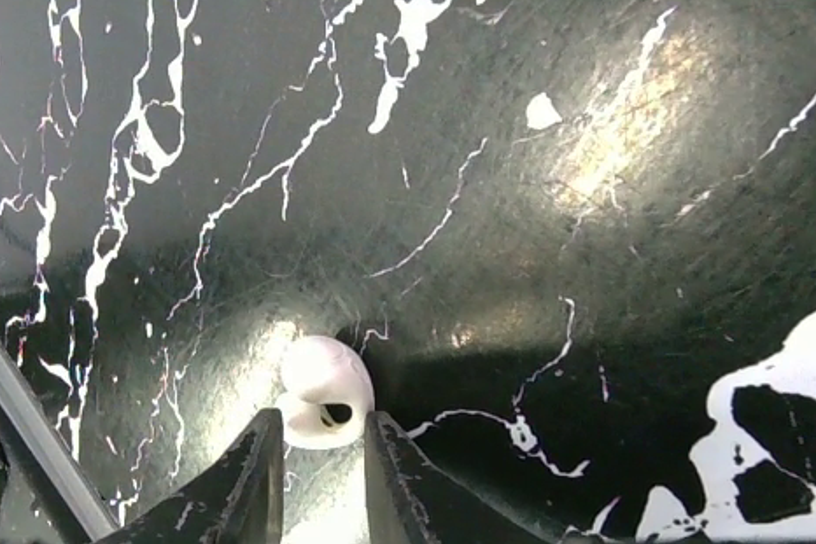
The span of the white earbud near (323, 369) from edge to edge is 20 millimetres.
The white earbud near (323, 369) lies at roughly 149 millimetres from the camera.
